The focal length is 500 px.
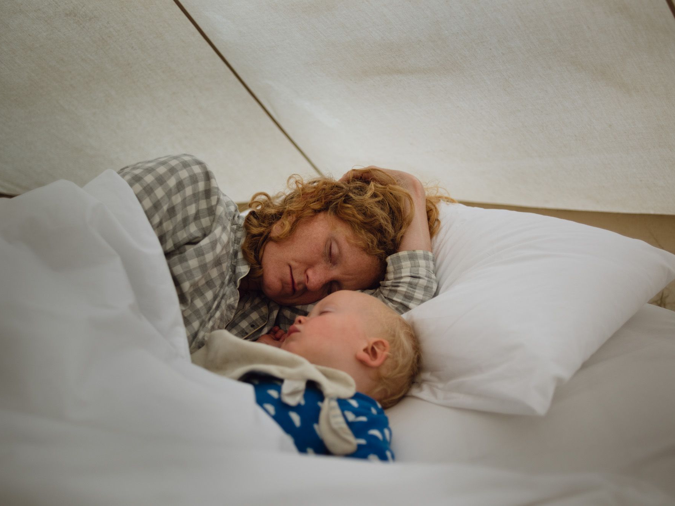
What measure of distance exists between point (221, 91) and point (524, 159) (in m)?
1.04

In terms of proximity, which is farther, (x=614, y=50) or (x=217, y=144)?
(x=217, y=144)

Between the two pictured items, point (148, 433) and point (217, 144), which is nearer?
point (148, 433)

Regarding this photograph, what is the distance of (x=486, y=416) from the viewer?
30.5 inches

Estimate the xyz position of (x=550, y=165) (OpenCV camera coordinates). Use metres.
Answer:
(0.62, -0.25, 1.44)

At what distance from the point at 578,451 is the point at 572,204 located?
1.00 metres

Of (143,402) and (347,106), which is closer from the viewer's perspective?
(143,402)

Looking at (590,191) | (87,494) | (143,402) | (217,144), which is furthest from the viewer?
(217,144)

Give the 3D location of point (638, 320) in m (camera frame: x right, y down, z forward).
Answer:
(0.61, 0.14, 1.01)

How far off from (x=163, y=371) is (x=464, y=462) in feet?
1.45

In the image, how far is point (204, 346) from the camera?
3.20 ft

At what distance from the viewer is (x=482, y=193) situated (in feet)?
5.66

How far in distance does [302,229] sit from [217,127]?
3.02 ft

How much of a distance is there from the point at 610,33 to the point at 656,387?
731mm

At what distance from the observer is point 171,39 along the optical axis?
1.53 meters

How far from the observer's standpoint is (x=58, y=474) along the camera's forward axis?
494 millimetres

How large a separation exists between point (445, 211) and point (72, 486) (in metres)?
1.11

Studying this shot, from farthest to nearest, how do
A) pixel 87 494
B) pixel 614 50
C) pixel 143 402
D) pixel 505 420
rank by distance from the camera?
pixel 614 50 > pixel 505 420 > pixel 143 402 > pixel 87 494

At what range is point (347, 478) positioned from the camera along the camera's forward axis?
0.54 meters

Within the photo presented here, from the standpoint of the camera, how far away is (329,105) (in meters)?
1.67

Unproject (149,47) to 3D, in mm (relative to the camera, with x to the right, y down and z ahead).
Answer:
(-583, -638, 1526)

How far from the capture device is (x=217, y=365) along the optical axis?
871 millimetres

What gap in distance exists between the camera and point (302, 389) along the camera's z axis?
0.75 meters
